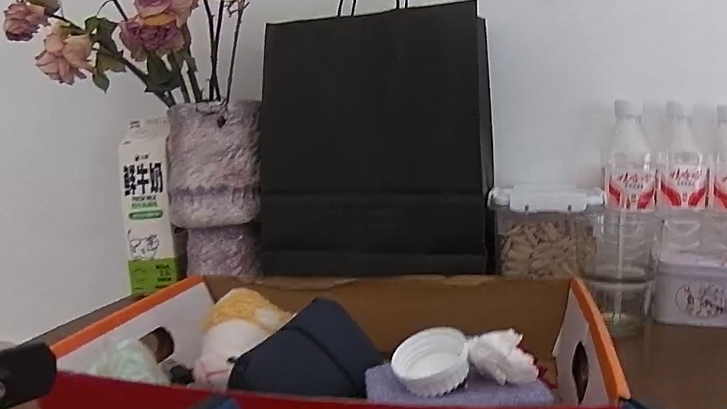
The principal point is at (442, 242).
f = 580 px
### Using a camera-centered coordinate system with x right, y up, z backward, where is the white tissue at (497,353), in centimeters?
3.5, -4.7, -30.1

